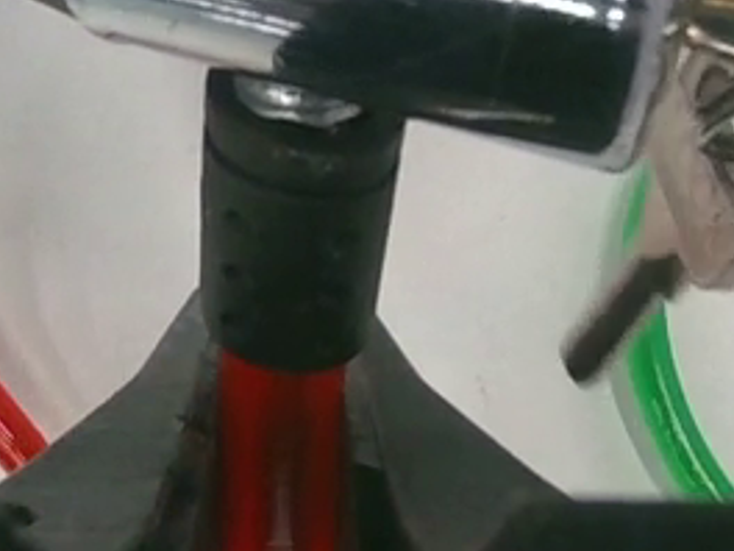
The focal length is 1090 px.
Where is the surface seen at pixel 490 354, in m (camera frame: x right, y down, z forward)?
(0.035, 0.022, 0.317)

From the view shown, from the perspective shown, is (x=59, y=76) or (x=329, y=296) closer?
(x=329, y=296)

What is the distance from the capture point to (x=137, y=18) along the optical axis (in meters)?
0.073

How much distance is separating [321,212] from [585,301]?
251 mm

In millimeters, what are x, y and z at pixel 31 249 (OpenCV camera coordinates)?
(-93, -7, 295)

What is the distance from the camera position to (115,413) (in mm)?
99

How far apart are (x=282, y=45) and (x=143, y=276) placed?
23.7 cm

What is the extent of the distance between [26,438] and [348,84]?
227 mm

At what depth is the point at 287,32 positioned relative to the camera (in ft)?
0.230

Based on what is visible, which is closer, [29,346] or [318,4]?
[318,4]

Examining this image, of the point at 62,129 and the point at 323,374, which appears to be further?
the point at 62,129

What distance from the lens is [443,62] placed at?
0.068 metres

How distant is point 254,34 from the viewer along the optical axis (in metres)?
0.071

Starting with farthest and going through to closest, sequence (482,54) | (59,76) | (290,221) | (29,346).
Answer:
(59,76)
(29,346)
(290,221)
(482,54)

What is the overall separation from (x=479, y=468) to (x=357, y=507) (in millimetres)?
11

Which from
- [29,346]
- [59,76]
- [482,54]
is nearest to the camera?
[482,54]

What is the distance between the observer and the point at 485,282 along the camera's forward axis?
32.2cm

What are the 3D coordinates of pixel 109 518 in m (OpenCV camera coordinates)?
(-0.018, 0.017, 0.074)

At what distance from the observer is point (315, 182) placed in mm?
84

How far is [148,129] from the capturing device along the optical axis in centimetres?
31.1

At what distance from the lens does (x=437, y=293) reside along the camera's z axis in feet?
1.044

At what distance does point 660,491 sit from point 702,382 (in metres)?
0.035

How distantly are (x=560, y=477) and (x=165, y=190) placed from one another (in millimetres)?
138
